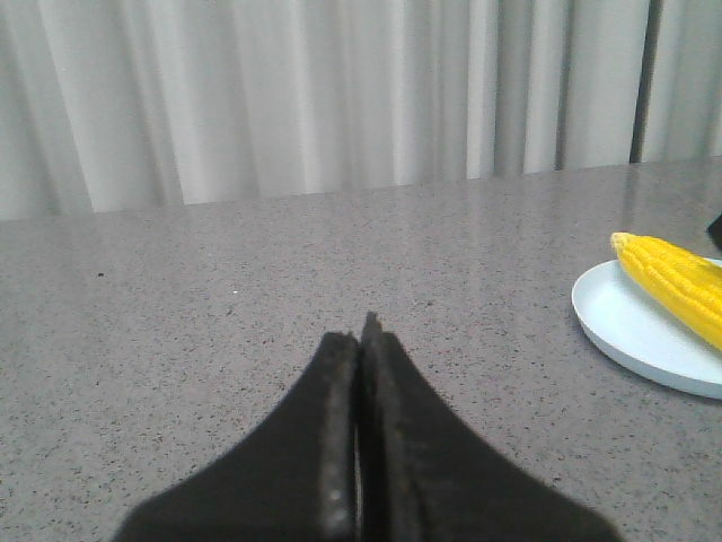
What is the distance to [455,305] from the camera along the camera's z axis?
19.08 inches

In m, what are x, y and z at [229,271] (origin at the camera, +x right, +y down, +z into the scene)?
(-0.139, 0.027, 0.580)

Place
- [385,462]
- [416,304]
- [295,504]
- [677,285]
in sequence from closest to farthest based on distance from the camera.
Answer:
1. [295,504]
2. [385,462]
3. [677,285]
4. [416,304]

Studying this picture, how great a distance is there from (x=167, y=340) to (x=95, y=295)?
0.440 feet

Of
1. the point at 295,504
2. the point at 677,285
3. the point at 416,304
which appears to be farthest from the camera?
the point at 416,304

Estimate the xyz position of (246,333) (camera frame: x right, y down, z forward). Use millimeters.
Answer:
(-97, 74, 468)

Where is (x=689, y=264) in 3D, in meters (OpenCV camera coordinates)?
(0.248, 0.014, 0.422)

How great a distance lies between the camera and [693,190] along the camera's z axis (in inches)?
27.57

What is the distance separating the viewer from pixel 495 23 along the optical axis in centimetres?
72.4

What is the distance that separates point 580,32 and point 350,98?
0.33 m

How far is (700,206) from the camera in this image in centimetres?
64.9

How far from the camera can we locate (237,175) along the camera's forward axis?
0.79 meters

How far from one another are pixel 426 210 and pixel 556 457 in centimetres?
41.3

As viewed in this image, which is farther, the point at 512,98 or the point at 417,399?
the point at 512,98

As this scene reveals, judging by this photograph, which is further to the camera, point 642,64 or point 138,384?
point 642,64

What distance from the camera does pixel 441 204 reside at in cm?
71.7

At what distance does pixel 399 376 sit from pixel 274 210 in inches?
25.83

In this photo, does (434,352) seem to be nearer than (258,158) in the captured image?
Yes

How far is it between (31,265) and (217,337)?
11.92 inches

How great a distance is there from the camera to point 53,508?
0.32 m

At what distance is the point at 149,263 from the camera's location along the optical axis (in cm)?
61.2

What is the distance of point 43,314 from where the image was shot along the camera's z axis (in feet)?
1.71

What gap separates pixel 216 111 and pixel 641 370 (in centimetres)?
59.5
